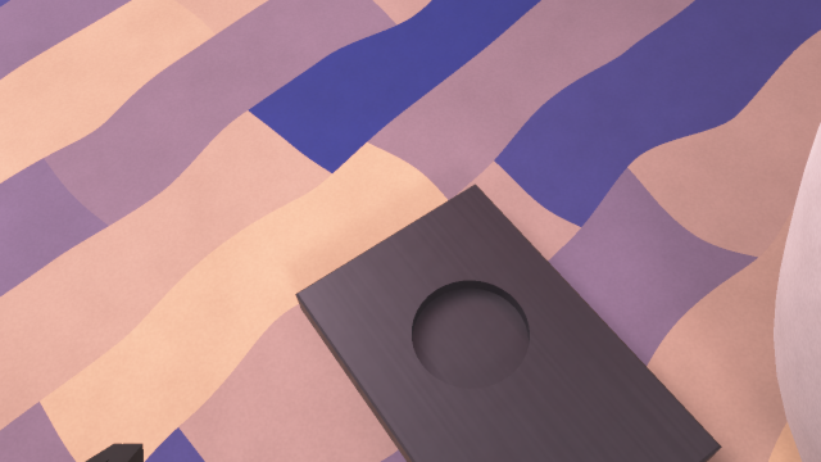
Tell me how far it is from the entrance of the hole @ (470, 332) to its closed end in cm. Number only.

0.4

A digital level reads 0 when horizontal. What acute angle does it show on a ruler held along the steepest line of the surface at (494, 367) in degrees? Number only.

0

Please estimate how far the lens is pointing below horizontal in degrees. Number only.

58

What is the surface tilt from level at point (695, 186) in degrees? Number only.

0

